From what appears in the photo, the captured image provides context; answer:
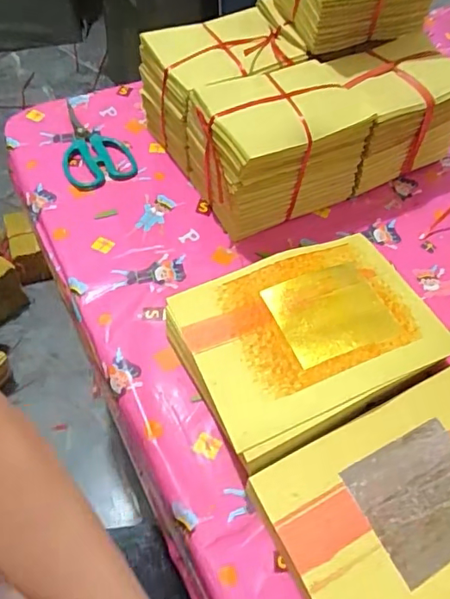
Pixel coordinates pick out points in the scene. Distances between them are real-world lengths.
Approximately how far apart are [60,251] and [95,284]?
0.062 metres

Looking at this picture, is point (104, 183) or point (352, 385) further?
point (104, 183)

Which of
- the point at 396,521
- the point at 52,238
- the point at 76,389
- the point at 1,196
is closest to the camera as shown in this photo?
the point at 396,521

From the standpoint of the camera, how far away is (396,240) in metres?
0.602

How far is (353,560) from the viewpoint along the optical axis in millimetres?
390

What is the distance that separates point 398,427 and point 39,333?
3.578 feet

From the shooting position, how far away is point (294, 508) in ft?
1.342

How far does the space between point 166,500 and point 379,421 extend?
0.186 metres

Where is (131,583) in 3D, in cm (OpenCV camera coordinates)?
(-5.1, 15.5, 30.7)

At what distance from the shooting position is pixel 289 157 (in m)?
0.510

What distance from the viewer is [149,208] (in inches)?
23.87

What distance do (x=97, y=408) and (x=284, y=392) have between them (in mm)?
933

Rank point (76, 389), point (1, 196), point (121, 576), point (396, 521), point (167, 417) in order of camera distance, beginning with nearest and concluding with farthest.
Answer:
point (121, 576)
point (396, 521)
point (167, 417)
point (76, 389)
point (1, 196)

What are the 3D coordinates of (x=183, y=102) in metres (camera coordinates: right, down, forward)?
(-0.045, -0.213, 0.558)

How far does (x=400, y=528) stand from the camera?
0.402 meters

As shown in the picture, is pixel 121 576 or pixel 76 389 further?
pixel 76 389

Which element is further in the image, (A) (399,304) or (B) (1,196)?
(B) (1,196)

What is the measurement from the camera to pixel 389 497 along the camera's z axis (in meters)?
0.415

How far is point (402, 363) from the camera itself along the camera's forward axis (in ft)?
1.505

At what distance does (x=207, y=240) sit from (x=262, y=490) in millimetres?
275

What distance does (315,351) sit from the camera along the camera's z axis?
18.31 inches

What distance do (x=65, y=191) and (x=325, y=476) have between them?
42.7 cm

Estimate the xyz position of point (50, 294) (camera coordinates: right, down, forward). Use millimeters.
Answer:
(-445, -17, 1380)
